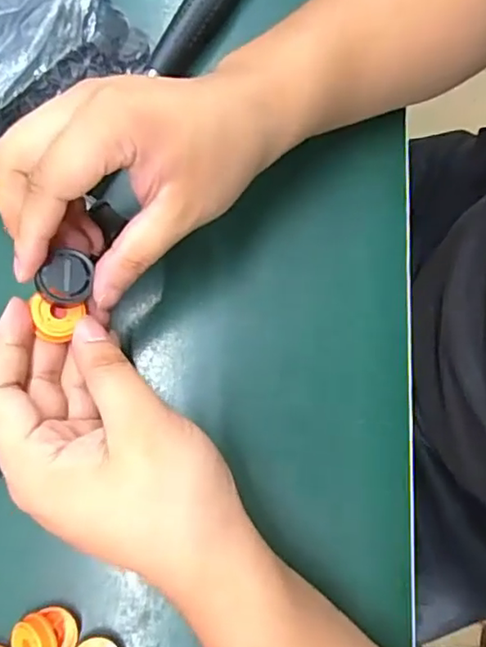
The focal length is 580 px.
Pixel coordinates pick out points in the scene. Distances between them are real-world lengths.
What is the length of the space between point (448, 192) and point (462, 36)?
18.1cm

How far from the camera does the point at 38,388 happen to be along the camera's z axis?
0.818 ft

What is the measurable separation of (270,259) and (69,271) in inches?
5.39

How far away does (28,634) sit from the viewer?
28.2cm

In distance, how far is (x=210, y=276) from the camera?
34.4 cm

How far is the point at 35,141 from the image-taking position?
0.238m

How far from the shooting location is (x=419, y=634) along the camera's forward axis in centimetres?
48.1

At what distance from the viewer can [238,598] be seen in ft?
0.727

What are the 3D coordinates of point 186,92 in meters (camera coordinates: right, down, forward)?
(-0.025, -0.101, 0.254)

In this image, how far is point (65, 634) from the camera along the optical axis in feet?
0.963

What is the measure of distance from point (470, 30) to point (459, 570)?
0.381 meters

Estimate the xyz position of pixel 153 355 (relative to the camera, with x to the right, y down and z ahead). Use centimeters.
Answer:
(-5.2, 1.8, 33.1)

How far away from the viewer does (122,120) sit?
22.7cm

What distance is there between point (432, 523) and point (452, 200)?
261 mm

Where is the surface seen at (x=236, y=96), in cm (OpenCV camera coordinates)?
(-0.3, -10.3, 26.5)

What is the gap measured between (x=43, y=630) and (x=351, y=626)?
14.9 centimetres

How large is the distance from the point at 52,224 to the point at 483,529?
395mm

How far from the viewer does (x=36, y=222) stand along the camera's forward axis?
0.231 m
